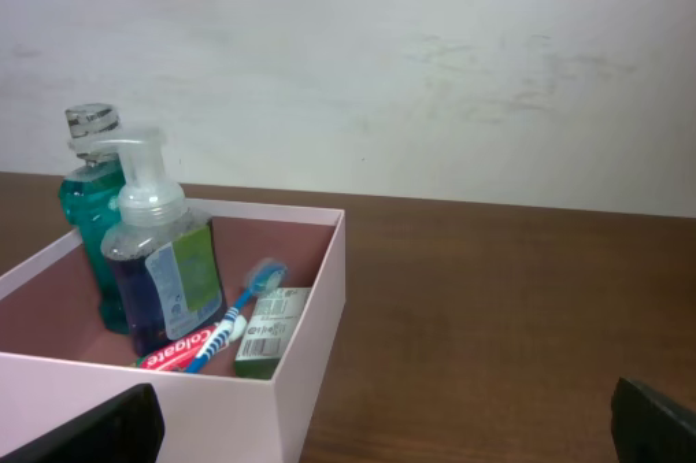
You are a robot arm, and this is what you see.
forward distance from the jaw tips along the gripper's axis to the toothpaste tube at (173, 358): 18.5 centimetres
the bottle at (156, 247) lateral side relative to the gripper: left
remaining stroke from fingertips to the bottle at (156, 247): 20.1 centimetres
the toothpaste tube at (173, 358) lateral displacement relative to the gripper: 14.7 centimetres to the left
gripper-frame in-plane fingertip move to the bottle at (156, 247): 14.9 centimetres to the left / 5.5 centimetres down
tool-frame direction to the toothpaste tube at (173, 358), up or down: down
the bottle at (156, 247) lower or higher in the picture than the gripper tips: higher
